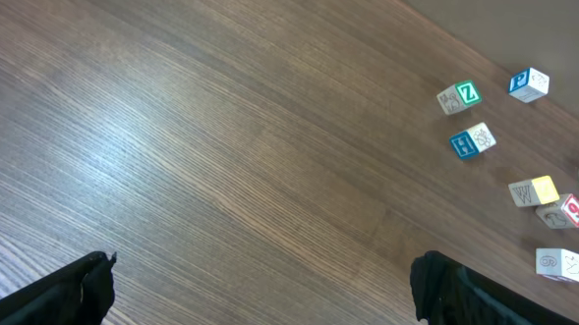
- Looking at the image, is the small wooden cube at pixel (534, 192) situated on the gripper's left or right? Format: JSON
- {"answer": "right"}
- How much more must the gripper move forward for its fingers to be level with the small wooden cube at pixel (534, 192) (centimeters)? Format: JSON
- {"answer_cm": 24.3}
